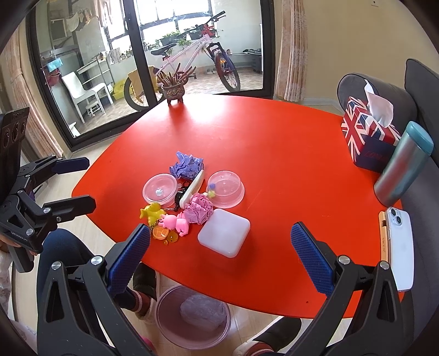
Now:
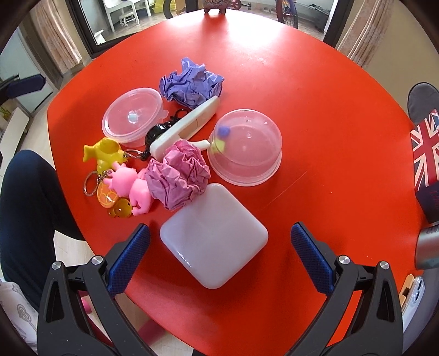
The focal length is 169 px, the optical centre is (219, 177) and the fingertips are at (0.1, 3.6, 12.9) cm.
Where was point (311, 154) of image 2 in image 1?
[261, 179]
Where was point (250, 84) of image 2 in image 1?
[218, 155]
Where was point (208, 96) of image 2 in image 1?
[198, 170]
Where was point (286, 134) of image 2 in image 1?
[244, 175]
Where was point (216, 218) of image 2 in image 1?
[222, 221]
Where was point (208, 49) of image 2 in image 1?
[185, 138]
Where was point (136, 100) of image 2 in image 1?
[159, 181]
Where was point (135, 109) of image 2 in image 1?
[159, 187]
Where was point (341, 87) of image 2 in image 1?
[275, 129]
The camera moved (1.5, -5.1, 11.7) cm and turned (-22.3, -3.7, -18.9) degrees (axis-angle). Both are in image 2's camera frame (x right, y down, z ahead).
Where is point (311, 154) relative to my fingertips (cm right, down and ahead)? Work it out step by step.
Match in image 1: (261, 179)
Lens distortion: too large to triangulate
Depth by eye ≈ 13.5 cm
Right of the camera ≈ 8.2 cm
Down from the camera ≈ -2.1 cm
Offset = (right, down, depth) - fingertips = (8.2, -2.1, 13.5) - (0.1, 3.6, 12.9) = (8.1, -5.7, 0.6) cm
Would the fingertips close on that exact spot? no
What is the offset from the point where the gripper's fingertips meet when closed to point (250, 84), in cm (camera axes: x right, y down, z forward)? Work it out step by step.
Match in image 1: (218, 155)
Lens distortion: too large to triangulate
Depth by eye ≈ 16.4 cm
Right of the camera ≈ 3.5 cm
Down from the camera ≈ -10.3 cm
Offset = (right, down, depth) - fingertips = (3.5, -10.3, 16.4) - (0.1, 3.6, 12.9) = (3.4, -13.9, 3.5) cm
Would the fingertips close on that exact spot? no
